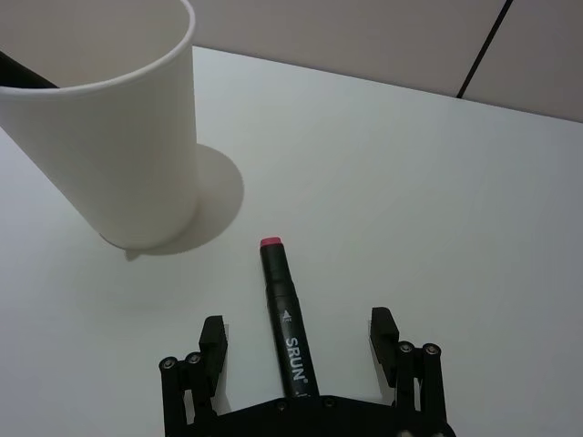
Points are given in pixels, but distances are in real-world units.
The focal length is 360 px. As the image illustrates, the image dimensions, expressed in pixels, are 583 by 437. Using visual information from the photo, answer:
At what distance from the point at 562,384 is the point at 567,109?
0.235 meters

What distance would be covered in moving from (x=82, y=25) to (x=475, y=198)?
0.251 meters

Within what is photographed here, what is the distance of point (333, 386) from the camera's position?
0.173 metres

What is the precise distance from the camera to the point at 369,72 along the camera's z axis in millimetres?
318

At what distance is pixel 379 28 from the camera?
11.25 inches

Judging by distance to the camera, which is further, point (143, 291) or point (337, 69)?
point (337, 69)

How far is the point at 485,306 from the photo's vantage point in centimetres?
20.2

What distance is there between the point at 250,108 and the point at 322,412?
238mm

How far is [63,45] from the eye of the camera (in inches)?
6.45

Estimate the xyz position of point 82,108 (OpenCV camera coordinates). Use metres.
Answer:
(-0.065, -0.035, 0.112)

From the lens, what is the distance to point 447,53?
0.288 meters

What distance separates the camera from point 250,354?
0.595ft

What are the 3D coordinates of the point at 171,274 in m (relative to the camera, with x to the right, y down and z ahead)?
(-0.067, 0.032, 0.204)

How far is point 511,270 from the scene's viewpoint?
0.216 meters

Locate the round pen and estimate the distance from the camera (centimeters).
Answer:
(279, 282), 18.7 centimeters

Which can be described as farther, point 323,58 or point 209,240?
point 323,58

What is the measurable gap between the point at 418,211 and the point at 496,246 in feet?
0.171

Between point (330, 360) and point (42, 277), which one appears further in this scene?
point (42, 277)
